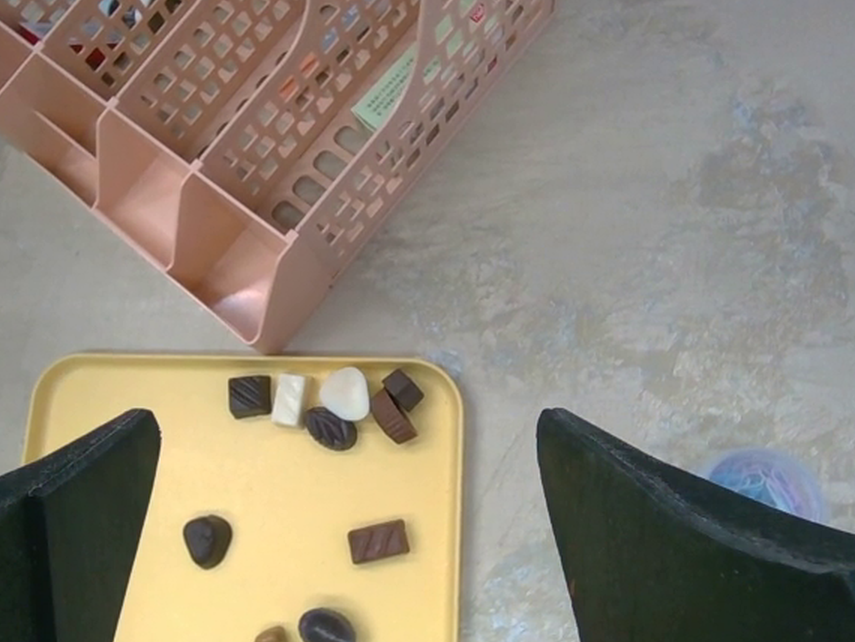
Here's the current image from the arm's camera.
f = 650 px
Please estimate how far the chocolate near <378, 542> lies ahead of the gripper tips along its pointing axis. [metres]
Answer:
0.07 m
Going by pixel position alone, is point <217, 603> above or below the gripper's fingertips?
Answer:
Below
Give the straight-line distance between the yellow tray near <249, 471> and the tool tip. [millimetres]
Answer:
296 mm
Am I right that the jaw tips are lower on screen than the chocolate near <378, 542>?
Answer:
No
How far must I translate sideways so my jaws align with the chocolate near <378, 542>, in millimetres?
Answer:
Right 17 mm
